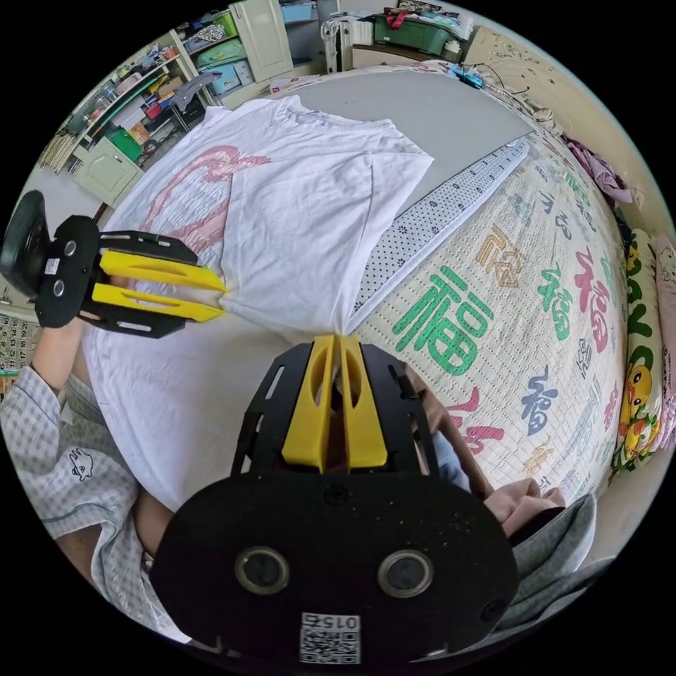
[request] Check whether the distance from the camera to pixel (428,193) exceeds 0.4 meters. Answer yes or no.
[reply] No
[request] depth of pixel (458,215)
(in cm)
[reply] 18
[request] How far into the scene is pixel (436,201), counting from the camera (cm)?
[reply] 18
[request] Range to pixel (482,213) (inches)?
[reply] 7
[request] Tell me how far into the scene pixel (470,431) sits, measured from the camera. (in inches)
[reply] 7
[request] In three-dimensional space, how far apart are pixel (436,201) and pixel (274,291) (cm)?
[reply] 21
